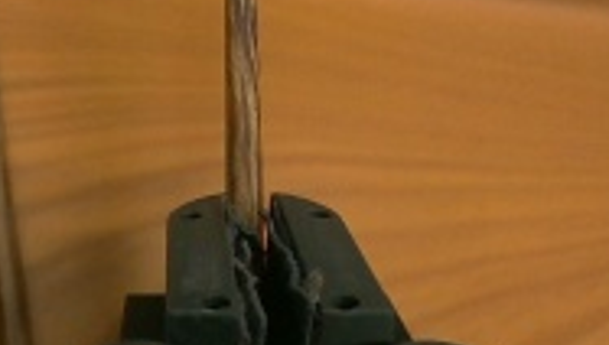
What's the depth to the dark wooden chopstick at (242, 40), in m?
I'd estimate 0.110 meters.
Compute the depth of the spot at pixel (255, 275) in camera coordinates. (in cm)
Its depth is about 9.7 centimeters.
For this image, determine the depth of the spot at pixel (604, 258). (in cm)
I'd say 18.8 centimeters.
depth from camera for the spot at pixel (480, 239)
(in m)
It's about 0.170 meters away.
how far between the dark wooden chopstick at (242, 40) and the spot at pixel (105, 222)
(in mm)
That's roughly 42 millimeters.
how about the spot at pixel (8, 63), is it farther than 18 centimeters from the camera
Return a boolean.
false
